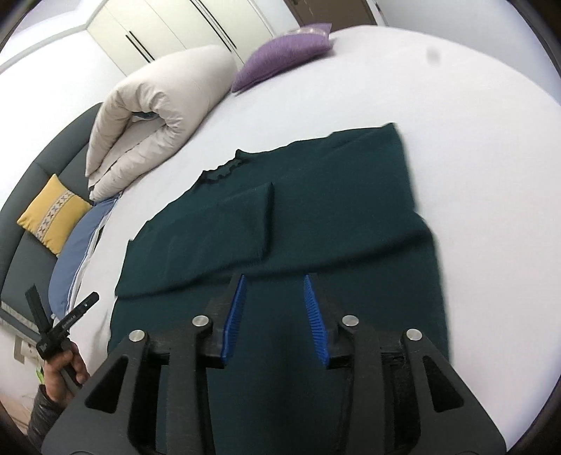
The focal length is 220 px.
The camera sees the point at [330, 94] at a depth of 39.4 centimetres.
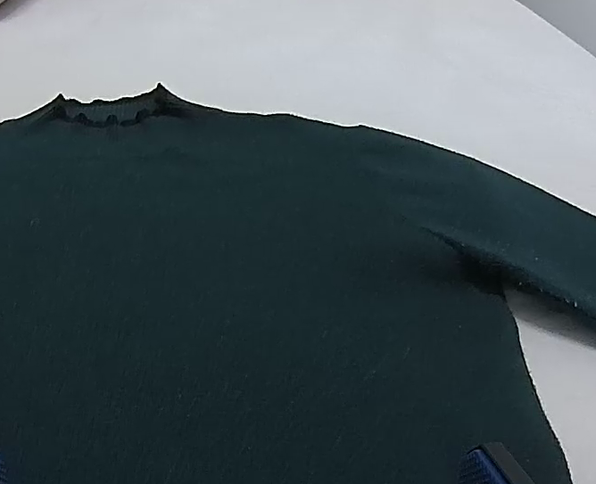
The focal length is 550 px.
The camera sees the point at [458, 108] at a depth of 62.7 centimetres.
